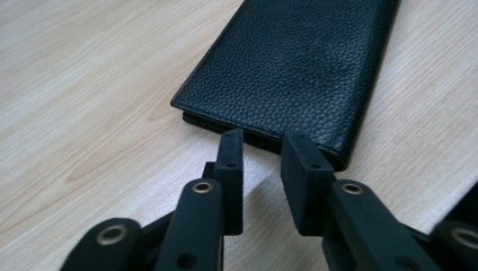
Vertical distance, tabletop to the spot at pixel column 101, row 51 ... 0.0 centimeters
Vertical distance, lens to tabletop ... 11.4 centimeters
